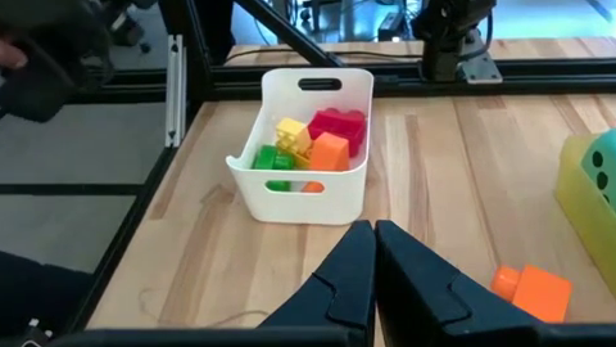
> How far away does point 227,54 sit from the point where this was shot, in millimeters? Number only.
752
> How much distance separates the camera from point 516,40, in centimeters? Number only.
70.7
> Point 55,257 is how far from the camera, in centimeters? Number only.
153.0
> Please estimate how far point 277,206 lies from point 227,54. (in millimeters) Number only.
421
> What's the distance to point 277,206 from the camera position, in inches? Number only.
16.8
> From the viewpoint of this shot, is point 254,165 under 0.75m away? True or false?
True
